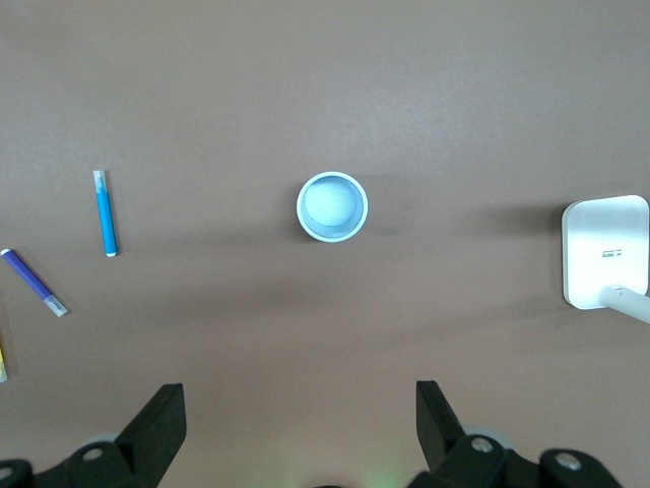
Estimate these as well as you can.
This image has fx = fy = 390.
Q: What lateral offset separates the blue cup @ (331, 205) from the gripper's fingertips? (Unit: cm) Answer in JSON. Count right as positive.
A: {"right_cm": 2.1}
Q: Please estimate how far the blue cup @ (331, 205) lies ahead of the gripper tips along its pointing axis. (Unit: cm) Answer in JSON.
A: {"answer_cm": 43.5}
